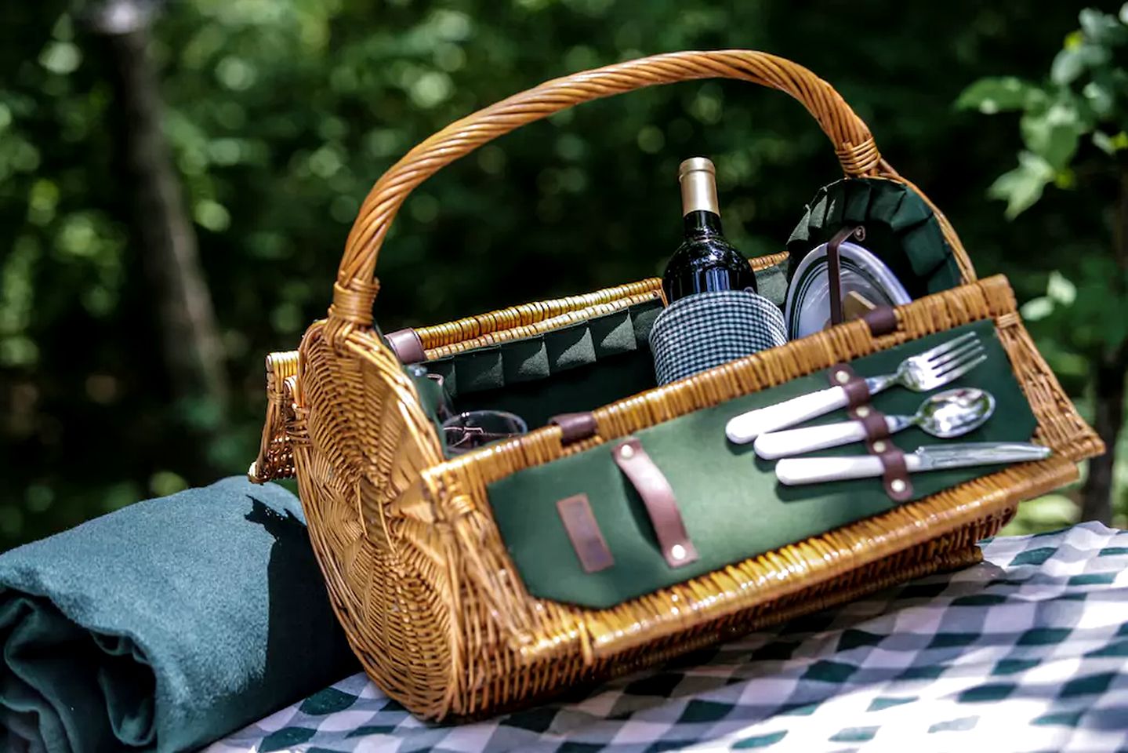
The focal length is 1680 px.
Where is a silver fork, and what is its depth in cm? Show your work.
Location: (835, 398)
Edges: (727, 434), (984, 350)
Apparent size = √((984 − 727)² + (434 − 350)²) = 270 px
True size ≈ 19.3 cm
Depth = focal length × true size ÷ apparent size = 1680 × 19.3 ÷ 270 = 120.1 cm
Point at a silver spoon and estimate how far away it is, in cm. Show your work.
Location: (926, 416)
Edges: (757, 449), (994, 403)
Apparent size = √((994 − 757)² + (449 − 403)²) = 241 px
True size ≈ 17.1 cm
Depth = focal length × true size ÷ apparent size = 1680 × 17.1 ÷ 241 = 119.2 cm
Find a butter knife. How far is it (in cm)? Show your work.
Location: (912, 462)
Edges: (776, 473), (1049, 449)
Apparent size = √((1049 − 776)² + (473 − 449)²) = 274 px
True size ≈ 19.2 cm
Depth = focal length × true size ÷ apparent size = 1680 × 19.2 ÷ 274 = 117.7 cm
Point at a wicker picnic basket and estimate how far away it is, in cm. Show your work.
Location: (440, 505)
Edges: (257, 478), (1042, 362)
Apparent size = √((1042 − 257)² + (478 − 362)²) = 794 px
True size ≈ 56.8 cm
Depth = focal length × true size ÷ apparent size = 1680 × 56.8 ÷ 794 = 120.2 cm
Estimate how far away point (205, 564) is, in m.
1.302
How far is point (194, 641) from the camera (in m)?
1.238
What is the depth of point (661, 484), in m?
1.136
